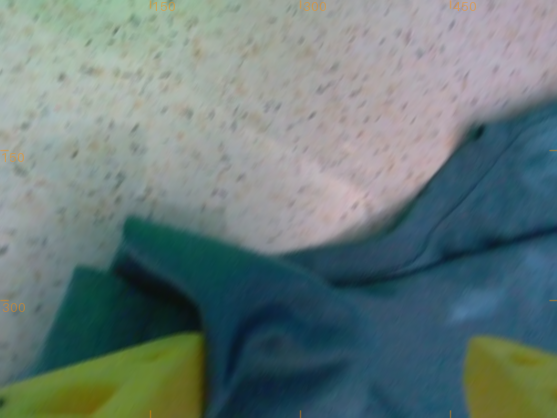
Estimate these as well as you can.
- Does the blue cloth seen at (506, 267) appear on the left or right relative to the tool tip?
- right
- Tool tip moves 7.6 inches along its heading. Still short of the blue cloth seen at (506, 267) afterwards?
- no
